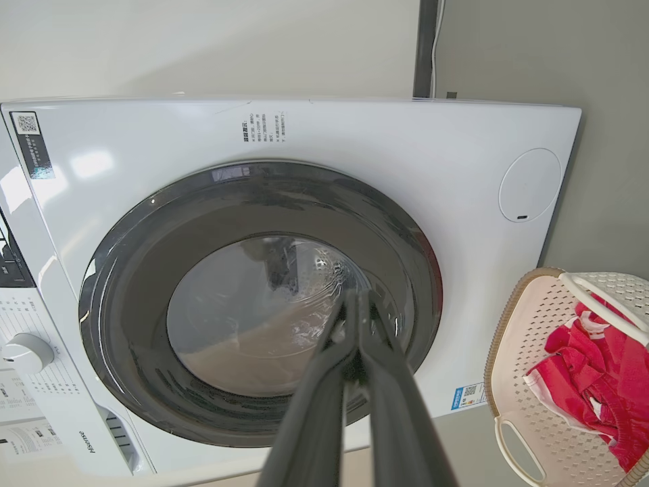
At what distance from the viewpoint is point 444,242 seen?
45.4cm

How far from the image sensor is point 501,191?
0.433m

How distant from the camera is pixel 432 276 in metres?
0.440

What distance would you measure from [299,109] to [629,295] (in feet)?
1.254

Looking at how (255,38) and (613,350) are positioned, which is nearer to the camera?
(613,350)

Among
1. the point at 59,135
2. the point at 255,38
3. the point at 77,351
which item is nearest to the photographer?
the point at 59,135

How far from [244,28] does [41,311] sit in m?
0.568

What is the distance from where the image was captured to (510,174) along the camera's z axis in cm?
42.5

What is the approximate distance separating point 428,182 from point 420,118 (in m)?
0.076

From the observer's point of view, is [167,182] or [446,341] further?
[446,341]

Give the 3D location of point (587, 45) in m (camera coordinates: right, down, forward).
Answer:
(0.337, -0.256, 0.418)

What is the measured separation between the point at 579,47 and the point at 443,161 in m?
0.253

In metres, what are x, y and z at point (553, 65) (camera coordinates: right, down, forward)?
(0.332, -0.259, 0.478)

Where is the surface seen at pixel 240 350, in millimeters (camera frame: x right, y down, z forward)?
(-130, 166, 522)

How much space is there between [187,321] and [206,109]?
0.269 meters

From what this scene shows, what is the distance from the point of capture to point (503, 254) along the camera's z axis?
480 mm

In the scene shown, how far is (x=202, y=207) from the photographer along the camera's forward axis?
1.181 ft

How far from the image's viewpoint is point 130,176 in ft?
1.239

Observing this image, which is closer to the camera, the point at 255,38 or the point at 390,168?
the point at 390,168

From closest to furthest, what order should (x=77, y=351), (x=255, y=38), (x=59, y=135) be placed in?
1. (x=59, y=135)
2. (x=77, y=351)
3. (x=255, y=38)

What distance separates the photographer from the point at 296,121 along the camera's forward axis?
373mm

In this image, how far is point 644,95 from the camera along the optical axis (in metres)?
0.343

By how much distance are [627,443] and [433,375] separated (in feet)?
0.936
